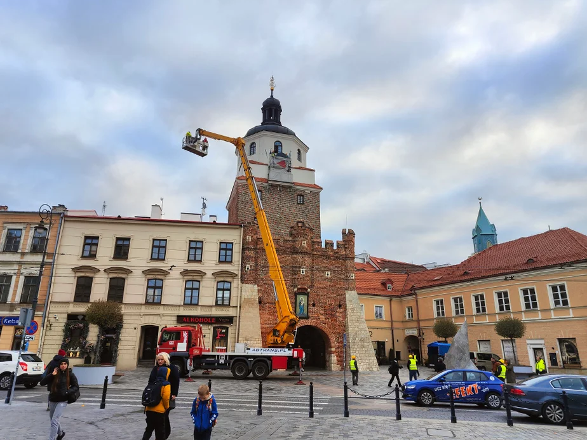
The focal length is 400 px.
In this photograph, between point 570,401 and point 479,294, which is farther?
point 479,294

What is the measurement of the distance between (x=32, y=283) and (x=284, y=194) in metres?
20.9

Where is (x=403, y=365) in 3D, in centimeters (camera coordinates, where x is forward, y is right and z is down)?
(3778, 1039, 1380)

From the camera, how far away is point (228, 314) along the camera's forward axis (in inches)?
1096

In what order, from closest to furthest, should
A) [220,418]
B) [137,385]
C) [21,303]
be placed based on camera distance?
1. [220,418]
2. [137,385]
3. [21,303]

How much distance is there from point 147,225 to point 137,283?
4.30m

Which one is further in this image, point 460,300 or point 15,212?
point 460,300

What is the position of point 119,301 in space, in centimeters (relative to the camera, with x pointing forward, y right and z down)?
(2730, -1191, 560)

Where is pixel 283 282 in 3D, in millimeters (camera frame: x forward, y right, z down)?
(25187, -623, 3929)

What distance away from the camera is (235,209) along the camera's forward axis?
37.2 metres

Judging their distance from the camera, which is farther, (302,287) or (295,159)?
(295,159)

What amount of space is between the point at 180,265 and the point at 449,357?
60.8 feet

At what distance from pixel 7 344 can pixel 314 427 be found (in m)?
25.0

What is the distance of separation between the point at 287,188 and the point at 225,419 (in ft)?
92.3

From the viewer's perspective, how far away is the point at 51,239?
2834 cm

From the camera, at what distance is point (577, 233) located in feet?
100

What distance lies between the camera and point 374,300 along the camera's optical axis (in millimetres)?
40405

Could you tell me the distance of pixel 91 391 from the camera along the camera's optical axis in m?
16.1

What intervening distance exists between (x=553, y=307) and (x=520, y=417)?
770 inches

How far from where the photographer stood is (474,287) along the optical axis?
3375cm

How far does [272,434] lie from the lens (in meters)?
8.86

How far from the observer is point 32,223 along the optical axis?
28087mm

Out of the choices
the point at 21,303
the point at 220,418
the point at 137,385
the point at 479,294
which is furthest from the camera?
the point at 479,294
